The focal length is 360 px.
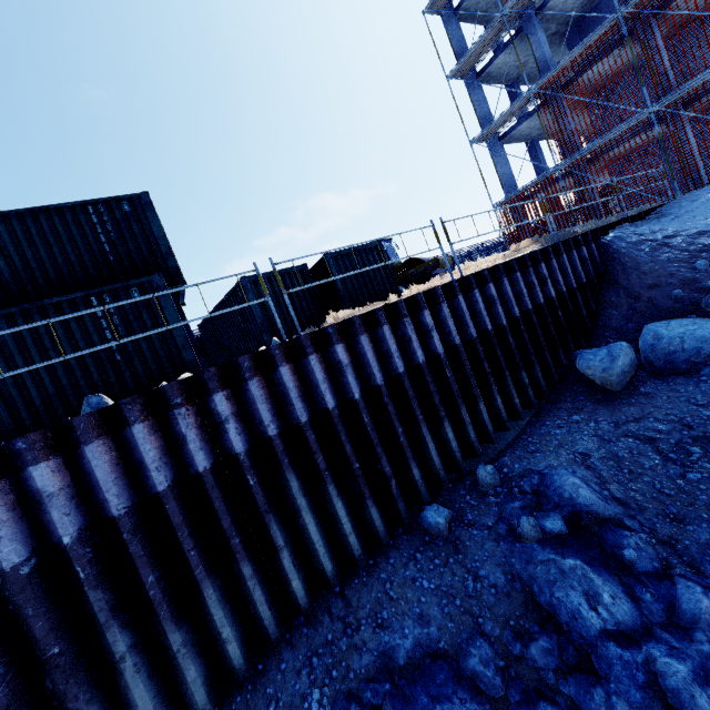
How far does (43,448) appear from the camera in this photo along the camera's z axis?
4.00 metres

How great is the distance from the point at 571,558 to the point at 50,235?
39.5 feet

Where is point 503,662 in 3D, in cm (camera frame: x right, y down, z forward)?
(175, 363, 419)

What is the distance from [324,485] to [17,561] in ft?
11.6

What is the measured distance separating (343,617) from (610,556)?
374 cm

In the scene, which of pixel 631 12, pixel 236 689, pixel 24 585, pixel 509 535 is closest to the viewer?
pixel 24 585

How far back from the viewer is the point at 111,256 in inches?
349

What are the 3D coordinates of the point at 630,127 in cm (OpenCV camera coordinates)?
(1178, -974, 1517)

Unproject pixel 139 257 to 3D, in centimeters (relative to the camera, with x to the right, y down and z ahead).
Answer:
(-556, -250, 915)

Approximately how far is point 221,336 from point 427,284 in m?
8.22

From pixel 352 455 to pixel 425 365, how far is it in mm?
2159

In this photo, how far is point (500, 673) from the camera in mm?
4121

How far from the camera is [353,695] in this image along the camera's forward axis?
4.20m

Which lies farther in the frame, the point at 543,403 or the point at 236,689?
the point at 543,403

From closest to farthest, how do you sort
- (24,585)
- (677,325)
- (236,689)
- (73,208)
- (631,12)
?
(24,585), (236,689), (677,325), (73,208), (631,12)

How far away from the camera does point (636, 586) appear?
14.6ft

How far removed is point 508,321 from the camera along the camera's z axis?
8.03 metres

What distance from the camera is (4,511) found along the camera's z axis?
3.79 m

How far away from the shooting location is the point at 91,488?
4.19m

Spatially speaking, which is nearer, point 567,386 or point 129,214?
point 567,386

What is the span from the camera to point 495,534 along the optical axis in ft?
17.7

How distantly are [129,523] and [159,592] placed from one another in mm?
927

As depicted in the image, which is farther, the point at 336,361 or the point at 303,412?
the point at 336,361
